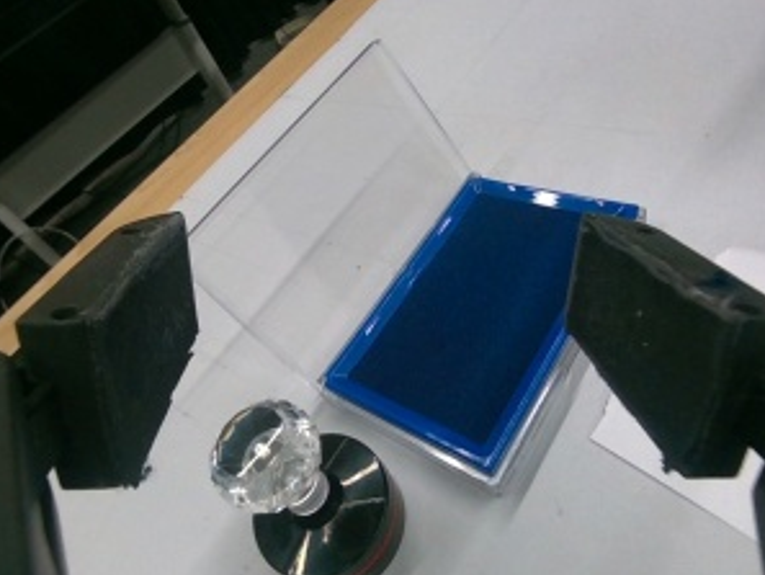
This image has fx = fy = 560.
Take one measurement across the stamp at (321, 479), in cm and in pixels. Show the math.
Real size ≈ 5.0 cm
Edges: (257, 544), (359, 442)
Apparent size = sqrt((359 - 257)^2 + (544 - 442)^2) = 144 px
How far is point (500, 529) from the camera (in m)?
0.192
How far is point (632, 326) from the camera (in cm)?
9.2
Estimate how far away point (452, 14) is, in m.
0.443
